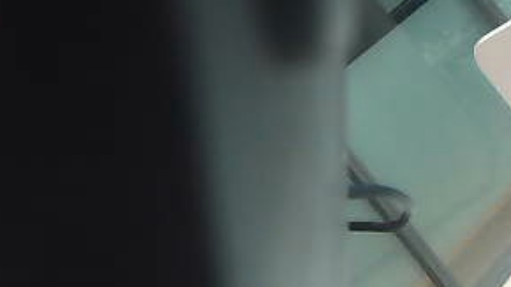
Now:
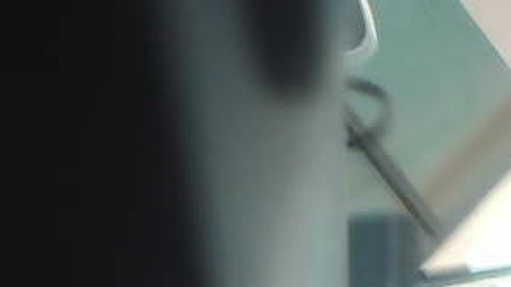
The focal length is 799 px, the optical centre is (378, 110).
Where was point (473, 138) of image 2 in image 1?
[496, 206]
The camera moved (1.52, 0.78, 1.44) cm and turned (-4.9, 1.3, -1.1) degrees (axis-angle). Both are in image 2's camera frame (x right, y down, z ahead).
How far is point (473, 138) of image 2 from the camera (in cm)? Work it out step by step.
Same point in image 1: (496, 206)
Lens distortion: small
Corrected for the turn = (496, 206) rotated by (4.9, -1.3, 1.1) degrees = (476, 139)
Shift in x = 476 - 473 = 3 px, too small to triangulate
Depth by eye ~ 347.6 cm
